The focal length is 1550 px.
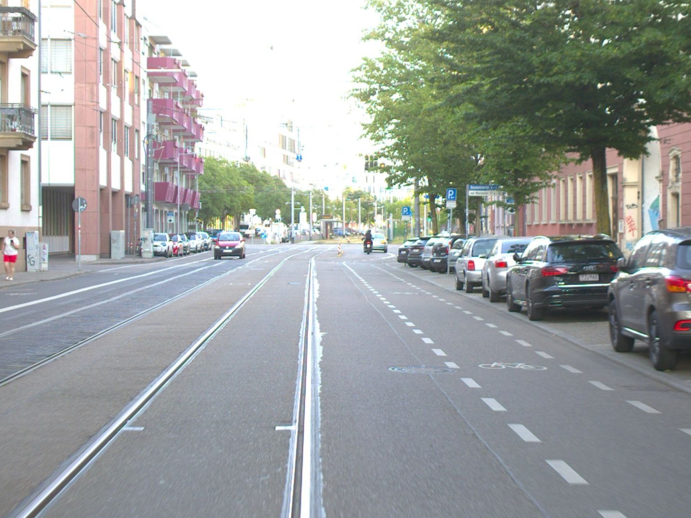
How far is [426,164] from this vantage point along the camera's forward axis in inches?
2482

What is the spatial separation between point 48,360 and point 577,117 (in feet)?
49.3

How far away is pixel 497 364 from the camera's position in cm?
1846

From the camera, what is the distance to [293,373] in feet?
53.4

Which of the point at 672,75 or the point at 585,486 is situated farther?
the point at 672,75

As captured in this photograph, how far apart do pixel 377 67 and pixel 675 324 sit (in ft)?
159

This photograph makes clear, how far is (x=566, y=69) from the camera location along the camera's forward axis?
1082 inches

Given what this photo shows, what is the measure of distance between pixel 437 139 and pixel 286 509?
46.3 meters

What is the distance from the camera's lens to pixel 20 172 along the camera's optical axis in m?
53.8

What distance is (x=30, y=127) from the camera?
177 feet

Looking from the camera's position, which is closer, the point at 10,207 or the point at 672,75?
the point at 672,75

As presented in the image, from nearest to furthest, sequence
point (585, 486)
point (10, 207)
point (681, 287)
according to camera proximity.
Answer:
point (585, 486) < point (681, 287) < point (10, 207)

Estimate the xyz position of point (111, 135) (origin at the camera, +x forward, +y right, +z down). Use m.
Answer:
(78.90, -11.96, -6.26)

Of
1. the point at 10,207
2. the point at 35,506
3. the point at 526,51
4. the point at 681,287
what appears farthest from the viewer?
the point at 10,207

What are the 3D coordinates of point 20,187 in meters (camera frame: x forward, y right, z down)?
(53.81, -11.32, -2.47)

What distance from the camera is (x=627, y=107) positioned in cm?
3128

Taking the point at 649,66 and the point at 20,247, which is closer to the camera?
the point at 649,66

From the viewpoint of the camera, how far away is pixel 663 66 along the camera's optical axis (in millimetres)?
32284

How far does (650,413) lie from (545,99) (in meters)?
19.1

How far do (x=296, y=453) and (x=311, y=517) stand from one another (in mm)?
2126

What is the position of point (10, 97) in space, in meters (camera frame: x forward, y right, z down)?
(51.63, -11.21, -5.38)

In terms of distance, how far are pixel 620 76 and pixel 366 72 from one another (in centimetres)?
3350

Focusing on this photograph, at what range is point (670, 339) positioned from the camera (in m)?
17.7
